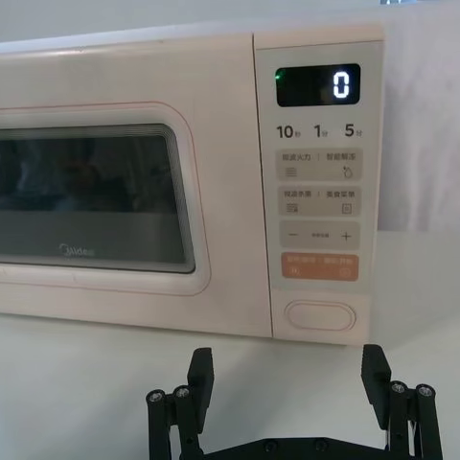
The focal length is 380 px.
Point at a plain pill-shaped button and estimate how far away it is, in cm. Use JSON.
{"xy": [317, 314], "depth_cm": 30.8}
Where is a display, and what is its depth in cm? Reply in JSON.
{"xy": [318, 86], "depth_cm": 23.5}
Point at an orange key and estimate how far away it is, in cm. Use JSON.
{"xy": [320, 265], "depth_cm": 28.8}
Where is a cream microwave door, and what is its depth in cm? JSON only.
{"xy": [89, 273], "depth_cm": 34.2}
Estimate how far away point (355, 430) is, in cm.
25.8
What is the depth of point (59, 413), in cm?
28.3
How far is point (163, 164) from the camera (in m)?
0.282
